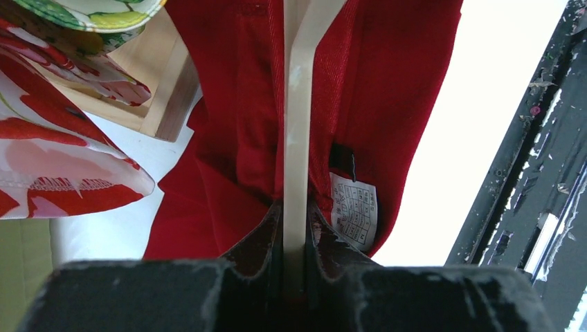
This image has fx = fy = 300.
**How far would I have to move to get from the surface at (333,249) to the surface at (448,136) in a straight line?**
They're about 30.1 centimeters apart.

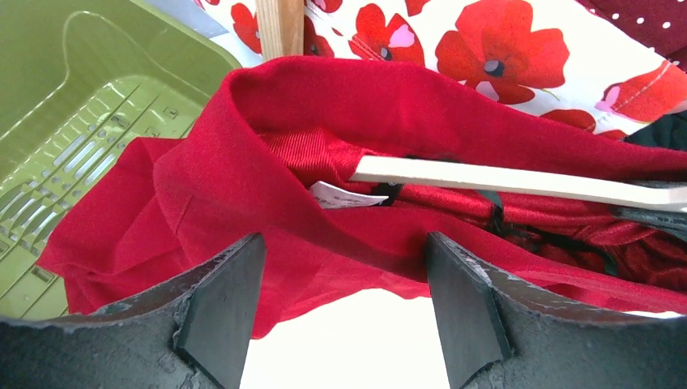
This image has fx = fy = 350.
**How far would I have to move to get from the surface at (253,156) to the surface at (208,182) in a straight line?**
They're about 2.5 centimeters apart.

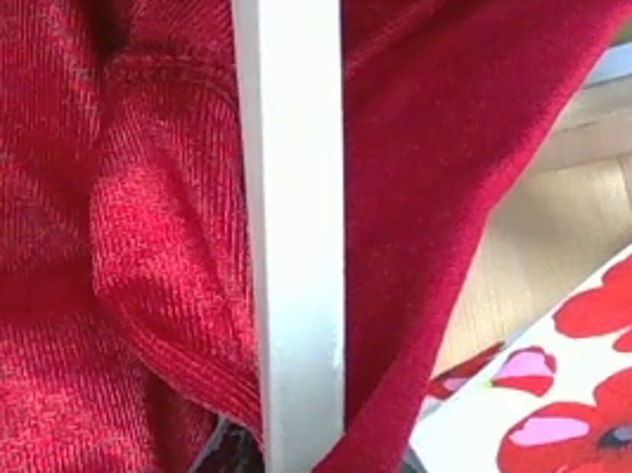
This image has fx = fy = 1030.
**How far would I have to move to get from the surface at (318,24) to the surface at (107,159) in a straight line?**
They're about 6.2 centimeters apart.

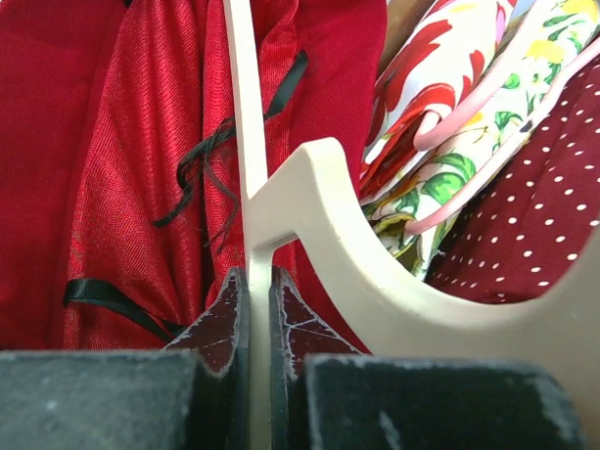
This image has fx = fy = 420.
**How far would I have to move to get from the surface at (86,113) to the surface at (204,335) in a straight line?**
They're about 14.6 centimeters apart.

